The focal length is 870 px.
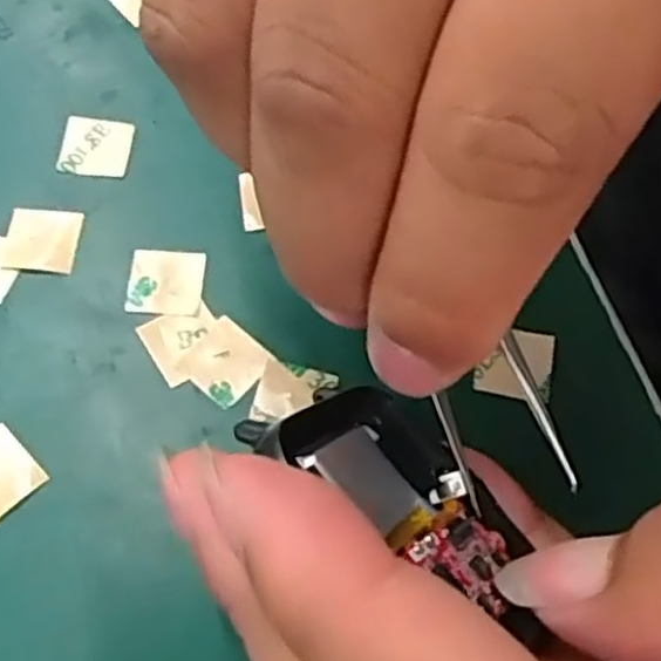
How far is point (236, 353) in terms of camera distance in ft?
0.580

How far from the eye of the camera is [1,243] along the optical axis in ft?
0.607

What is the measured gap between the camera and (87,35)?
0.696ft

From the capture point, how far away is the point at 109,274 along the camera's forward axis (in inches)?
7.21

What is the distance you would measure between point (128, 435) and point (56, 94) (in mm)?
87

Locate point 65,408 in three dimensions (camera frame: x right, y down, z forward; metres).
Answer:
(-0.052, 0.015, 0.170)

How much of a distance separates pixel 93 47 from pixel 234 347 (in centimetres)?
8.9

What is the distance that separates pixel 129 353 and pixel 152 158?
0.049 m

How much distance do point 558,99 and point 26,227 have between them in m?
0.132

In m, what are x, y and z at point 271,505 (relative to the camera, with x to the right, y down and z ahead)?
(-0.007, 0.019, 0.098)

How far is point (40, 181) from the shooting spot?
0.631 feet

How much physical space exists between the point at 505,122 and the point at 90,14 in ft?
0.518

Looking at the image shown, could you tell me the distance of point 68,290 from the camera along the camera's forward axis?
0.182 metres

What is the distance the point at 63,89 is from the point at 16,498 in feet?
0.320

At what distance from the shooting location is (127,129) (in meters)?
0.200

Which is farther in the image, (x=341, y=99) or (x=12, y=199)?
(x=12, y=199)

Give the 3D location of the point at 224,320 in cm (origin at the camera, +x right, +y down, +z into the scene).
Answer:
(-2.2, -0.2, 18.0)

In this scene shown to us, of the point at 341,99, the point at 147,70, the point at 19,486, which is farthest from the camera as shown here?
the point at 147,70

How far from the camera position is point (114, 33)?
0.212m

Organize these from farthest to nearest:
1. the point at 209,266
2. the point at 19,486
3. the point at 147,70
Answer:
the point at 147,70 > the point at 209,266 > the point at 19,486

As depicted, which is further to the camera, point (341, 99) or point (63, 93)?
point (63, 93)

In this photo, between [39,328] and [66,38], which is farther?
[66,38]

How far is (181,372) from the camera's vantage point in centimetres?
17.5
